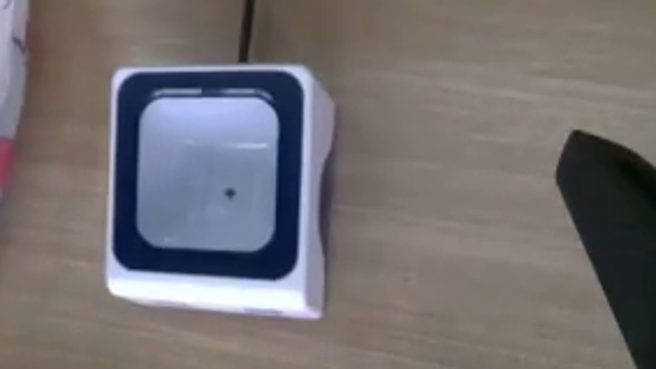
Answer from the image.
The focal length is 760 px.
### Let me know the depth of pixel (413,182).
15.2 in

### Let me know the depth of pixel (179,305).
14.4 in

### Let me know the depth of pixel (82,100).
16.4 in

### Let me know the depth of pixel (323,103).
14.4 in

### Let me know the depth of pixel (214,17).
16.3 in

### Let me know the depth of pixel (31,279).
15.7 in

